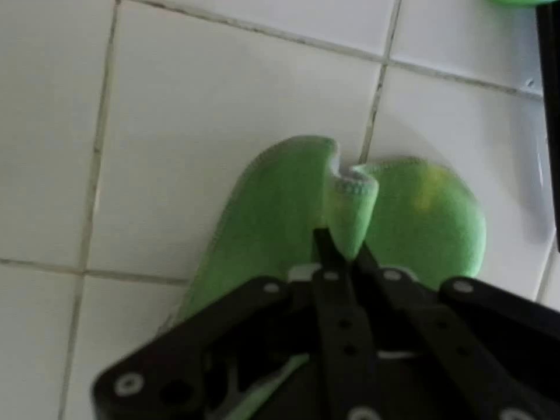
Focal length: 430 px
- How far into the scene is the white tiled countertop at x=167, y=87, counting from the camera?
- 17.1 centimeters
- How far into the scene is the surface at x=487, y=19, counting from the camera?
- 19.5 centimeters
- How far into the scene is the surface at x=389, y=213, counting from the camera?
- 18.9 centimeters
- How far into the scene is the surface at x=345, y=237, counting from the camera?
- 15.4 centimeters
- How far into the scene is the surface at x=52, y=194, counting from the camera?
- 16.9 centimeters
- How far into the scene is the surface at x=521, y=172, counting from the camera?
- 21.3 centimeters
